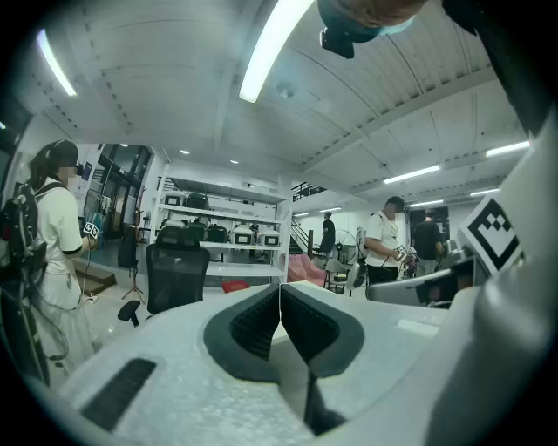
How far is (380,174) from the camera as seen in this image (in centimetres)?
284.2

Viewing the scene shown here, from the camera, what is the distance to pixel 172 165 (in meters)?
4.712

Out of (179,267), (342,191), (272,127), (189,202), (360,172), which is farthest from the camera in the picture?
(342,191)

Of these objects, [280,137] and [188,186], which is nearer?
[188,186]

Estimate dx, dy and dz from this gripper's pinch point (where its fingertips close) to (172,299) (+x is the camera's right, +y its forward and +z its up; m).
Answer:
(-0.835, 0.650, -0.557)

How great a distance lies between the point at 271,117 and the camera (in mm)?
1680

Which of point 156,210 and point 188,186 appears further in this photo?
point 188,186

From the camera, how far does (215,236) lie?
1.853 meters

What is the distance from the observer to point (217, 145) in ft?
6.736

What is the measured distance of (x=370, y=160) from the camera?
2.396m

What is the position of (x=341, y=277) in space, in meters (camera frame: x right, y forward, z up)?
(1.150, 2.199, -1.060)

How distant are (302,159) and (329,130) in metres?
1.016

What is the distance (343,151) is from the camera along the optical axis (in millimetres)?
2022

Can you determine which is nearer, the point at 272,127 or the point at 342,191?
the point at 272,127

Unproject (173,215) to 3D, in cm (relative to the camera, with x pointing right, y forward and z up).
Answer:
(-179.6, 187.7, 8.3)

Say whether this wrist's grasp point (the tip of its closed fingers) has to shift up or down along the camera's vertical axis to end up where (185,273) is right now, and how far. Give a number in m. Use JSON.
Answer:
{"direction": "down", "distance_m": 0.372}

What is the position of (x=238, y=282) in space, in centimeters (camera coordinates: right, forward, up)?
(-31.3, 93.3, -48.0)

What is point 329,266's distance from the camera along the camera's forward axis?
2430 millimetres

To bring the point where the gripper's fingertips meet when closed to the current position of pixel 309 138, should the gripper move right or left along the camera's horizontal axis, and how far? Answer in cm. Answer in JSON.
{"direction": "right", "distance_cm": 51.8}

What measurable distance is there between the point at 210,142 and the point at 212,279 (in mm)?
2584

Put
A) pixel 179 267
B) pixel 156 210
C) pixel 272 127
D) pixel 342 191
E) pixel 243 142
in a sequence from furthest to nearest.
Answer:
pixel 342 191 → pixel 243 142 → pixel 272 127 → pixel 156 210 → pixel 179 267

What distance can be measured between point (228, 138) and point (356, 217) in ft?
16.614

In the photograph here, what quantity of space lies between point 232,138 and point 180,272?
2367mm

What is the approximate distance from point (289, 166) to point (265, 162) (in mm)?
571

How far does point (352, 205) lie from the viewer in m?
5.029

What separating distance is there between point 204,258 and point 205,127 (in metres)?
2.190

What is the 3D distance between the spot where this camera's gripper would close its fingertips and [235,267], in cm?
216.8
